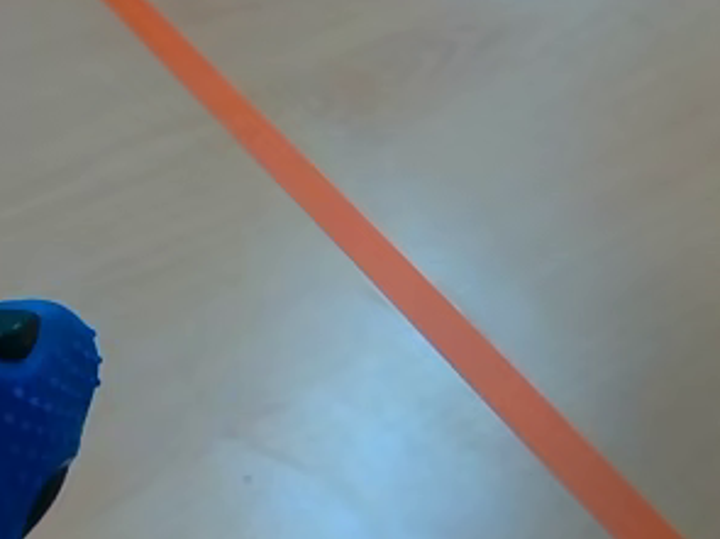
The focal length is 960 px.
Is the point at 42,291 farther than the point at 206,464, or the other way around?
the point at 42,291

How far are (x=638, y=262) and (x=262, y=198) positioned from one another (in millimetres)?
167

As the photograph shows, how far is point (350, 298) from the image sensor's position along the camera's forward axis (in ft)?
1.30

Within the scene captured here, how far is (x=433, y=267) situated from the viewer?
1.334 ft

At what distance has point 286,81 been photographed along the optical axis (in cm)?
48.8

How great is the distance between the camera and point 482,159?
1.479 feet

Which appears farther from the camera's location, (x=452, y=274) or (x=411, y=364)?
(x=452, y=274)

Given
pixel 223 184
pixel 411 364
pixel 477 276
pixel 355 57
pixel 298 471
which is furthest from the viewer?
pixel 355 57

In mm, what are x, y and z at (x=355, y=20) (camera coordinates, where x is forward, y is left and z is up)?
(522, 2, 134)

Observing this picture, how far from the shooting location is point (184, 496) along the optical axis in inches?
13.28

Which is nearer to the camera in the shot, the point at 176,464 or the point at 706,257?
the point at 176,464

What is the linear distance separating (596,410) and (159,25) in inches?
12.29

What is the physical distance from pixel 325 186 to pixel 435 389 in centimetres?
11.9

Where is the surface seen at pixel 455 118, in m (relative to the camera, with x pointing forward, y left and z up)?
(0.471, -0.047, 0.074)

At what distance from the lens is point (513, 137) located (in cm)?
46.2

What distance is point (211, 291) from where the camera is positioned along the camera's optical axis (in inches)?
15.68

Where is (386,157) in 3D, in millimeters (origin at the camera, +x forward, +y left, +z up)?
(452, -13, 52)

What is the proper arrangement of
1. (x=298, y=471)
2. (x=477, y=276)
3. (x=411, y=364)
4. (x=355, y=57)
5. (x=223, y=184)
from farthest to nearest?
(x=355, y=57) → (x=223, y=184) → (x=477, y=276) → (x=411, y=364) → (x=298, y=471)

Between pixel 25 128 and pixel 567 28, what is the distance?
28.4 cm

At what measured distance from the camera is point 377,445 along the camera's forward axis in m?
0.35

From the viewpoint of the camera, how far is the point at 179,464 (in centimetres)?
34.5

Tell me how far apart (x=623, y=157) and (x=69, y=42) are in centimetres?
28.9

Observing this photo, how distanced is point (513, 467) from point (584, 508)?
0.03m
